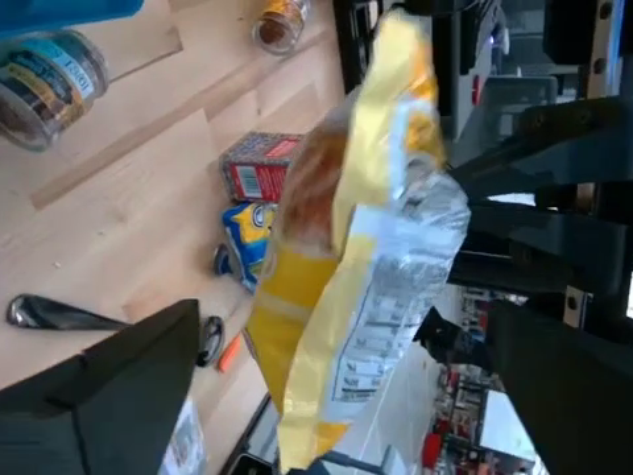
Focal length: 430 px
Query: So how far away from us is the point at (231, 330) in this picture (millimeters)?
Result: 412 mm
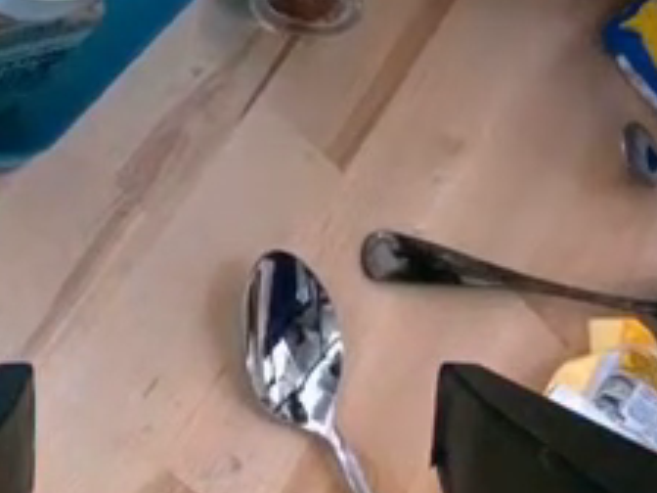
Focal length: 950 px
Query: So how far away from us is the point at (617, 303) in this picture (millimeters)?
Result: 423 mm
